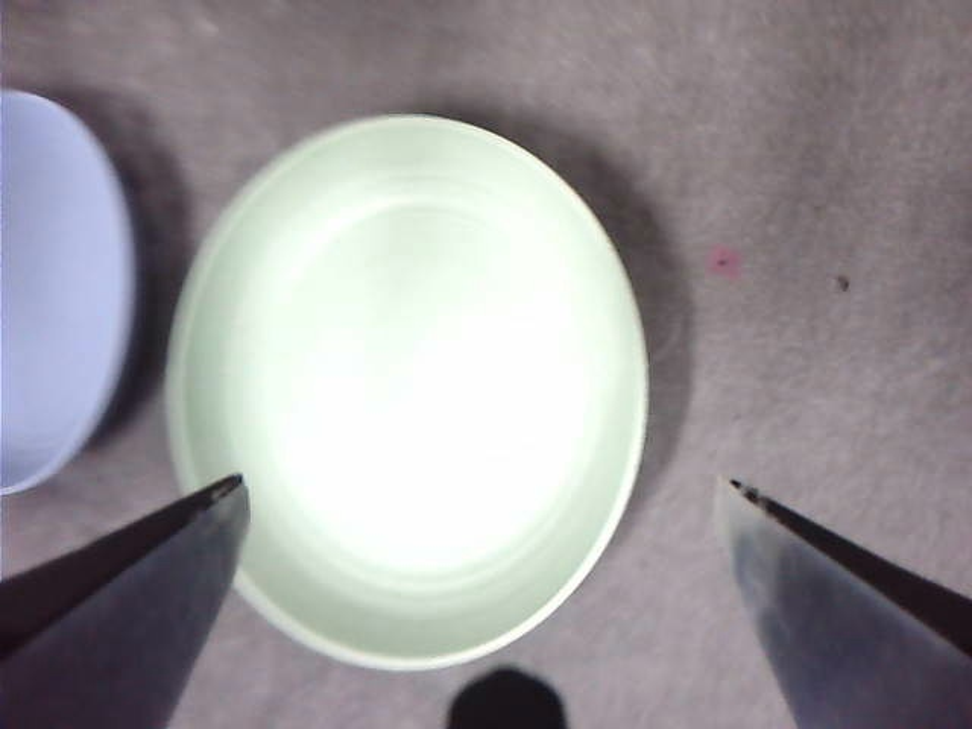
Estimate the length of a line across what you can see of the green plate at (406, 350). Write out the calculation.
Physical size ≈ 20.1 cm
Opposite edges: (281, 159), (539, 620)
Apparent size = √((539 - 281)² + (620 - 159)²) = 528 px
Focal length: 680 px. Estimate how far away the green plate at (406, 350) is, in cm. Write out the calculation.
Distance = focal length · physical size / apparent size = 680 · 20.1 / 528 = 25.9 cm
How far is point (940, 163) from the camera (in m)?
0.208
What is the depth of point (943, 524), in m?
0.207
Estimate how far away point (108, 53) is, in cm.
34.8
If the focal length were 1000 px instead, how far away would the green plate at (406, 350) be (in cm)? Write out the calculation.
Distance = focal length · physical size / apparent size = 1000 · 20.1 / 528 = 38.1 cm
